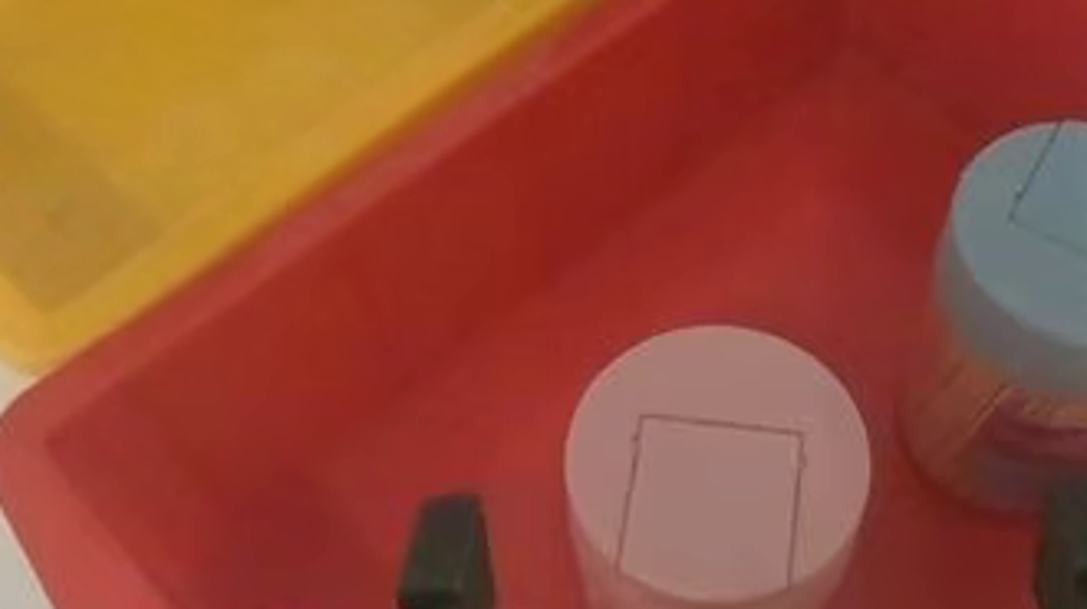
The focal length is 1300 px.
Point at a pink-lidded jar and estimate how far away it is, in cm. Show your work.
Pixel: (716, 449)
Endpoints: (569, 484), (848, 563)
Size in pixels = √((848 - 569)² + (563 - 484)²) = 290 px
Physical size ≈ 4.5 cm
Depth = focal length × physical size / size in pixels = 1300 × 4.5 / 290 = 20.2 cm
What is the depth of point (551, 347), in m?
0.312
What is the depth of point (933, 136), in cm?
34.7
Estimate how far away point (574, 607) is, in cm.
27.9
